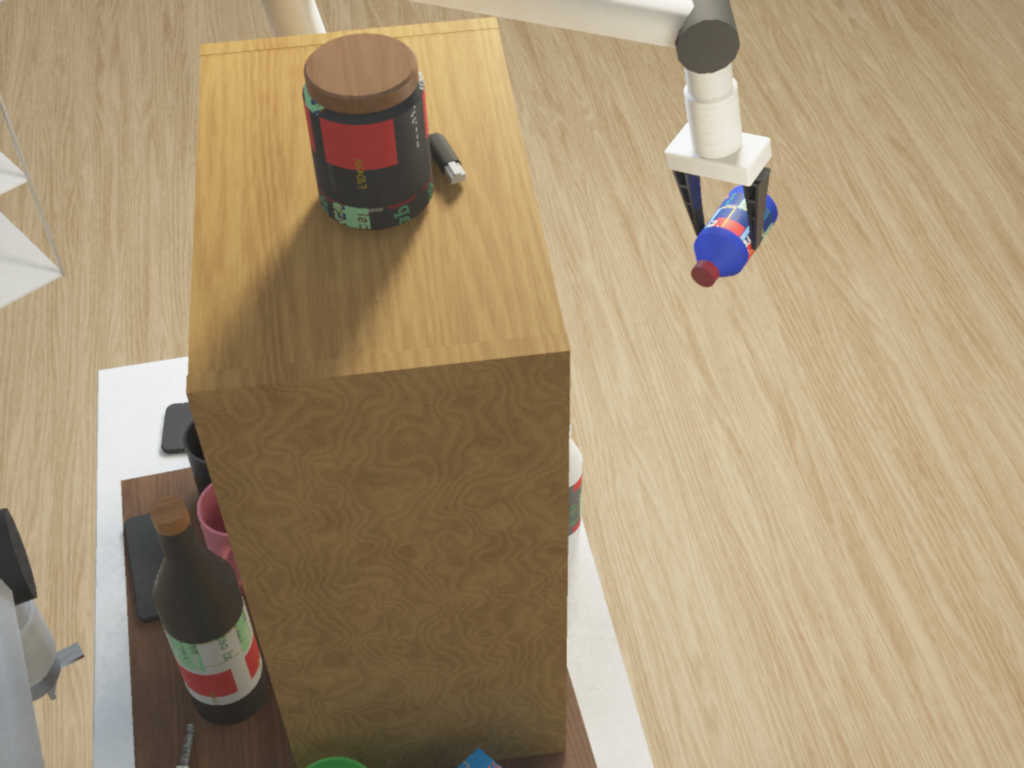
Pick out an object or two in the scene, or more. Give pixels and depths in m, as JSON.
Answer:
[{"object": "plug", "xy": [446, 158], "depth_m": 1.032}]

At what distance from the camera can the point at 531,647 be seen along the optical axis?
1.17 m

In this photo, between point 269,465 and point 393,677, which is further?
point 393,677

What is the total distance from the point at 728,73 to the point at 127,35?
232.2 centimetres

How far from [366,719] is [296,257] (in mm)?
466

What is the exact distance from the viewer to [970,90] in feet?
10.18

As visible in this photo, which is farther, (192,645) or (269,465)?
(192,645)

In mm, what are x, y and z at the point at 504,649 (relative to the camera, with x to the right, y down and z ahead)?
(-6, 228, 1171)

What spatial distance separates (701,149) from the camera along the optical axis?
4.788 ft

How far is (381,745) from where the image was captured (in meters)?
1.26

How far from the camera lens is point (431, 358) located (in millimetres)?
906

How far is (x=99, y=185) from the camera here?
2943mm

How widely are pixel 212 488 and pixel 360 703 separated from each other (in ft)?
1.08

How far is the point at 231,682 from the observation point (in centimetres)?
129.5

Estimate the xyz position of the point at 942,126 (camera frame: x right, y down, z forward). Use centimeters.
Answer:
(95.4, -57.0, 301.4)

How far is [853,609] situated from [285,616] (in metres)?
1.31

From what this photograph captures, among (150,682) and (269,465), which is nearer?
(269,465)

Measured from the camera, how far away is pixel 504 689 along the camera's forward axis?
4.001 feet
